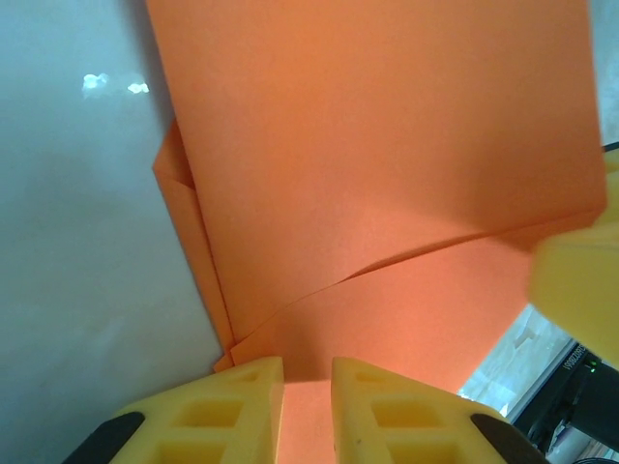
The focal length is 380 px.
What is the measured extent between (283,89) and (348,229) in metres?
0.035

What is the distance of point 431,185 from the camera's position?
95mm

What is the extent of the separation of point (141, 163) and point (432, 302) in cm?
8.8

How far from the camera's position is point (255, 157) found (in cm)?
6.9

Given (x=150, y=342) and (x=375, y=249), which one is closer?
(x=150, y=342)

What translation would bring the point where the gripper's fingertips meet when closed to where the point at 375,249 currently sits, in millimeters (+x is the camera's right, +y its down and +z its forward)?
(17, -31, 1)

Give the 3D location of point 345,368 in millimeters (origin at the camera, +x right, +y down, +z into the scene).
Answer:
(9, 28, 81)

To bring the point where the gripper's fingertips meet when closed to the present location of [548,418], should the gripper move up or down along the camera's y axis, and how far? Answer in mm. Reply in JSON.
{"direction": "down", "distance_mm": 113}

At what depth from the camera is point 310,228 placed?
0.082 m

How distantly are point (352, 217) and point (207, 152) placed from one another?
0.037 metres

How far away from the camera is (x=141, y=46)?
2.18 inches

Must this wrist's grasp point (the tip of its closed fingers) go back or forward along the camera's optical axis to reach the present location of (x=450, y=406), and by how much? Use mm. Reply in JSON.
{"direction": "back", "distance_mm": 28}

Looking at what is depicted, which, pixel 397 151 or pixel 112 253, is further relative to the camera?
pixel 397 151

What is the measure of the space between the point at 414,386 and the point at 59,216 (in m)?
0.068

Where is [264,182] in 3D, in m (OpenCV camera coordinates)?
(-0.007, -0.010, 0.072)

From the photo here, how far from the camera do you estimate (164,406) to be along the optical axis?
6.5cm

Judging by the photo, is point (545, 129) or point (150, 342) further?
point (545, 129)

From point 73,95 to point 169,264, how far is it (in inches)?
1.22

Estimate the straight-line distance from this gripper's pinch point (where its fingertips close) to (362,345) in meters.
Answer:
0.018

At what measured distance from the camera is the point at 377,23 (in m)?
0.076

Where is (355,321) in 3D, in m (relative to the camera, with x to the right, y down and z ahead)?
(0.013, 0.022, 0.098)

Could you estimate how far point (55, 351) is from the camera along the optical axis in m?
0.061

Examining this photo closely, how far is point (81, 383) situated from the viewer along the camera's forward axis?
6.5cm

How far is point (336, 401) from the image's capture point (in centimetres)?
8.2
